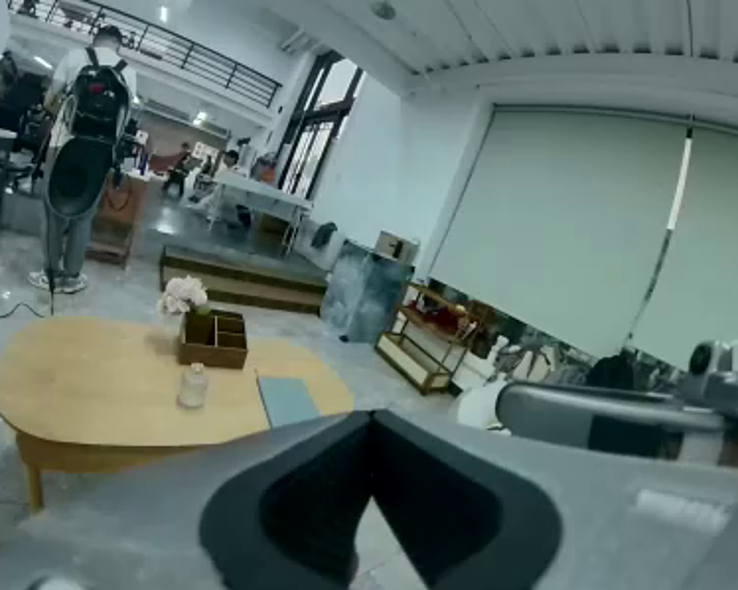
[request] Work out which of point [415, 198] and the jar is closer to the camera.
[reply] The jar
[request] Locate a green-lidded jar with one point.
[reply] This photo doesn't show any green-lidded jar.
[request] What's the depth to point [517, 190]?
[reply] About 2.13 metres
